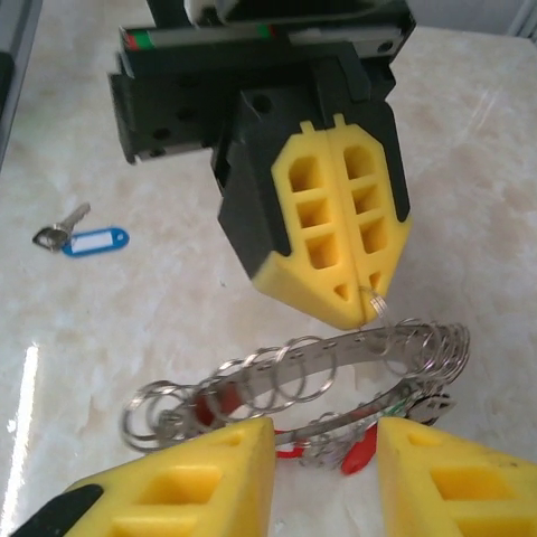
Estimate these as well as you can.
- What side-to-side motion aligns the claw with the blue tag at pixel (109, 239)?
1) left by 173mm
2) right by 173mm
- 1) left by 173mm
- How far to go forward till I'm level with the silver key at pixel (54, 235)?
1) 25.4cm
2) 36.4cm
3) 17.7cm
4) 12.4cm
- 1) 25.4cm
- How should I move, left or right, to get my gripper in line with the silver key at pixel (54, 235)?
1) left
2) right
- 1) left
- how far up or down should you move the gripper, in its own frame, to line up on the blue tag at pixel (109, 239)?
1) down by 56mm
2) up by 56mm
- 1) down by 56mm
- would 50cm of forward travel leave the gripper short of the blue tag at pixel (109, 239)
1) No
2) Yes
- 1) No
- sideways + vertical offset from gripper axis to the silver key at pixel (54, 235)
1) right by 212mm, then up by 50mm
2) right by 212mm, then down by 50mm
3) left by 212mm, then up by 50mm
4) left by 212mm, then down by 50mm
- 4) left by 212mm, then down by 50mm
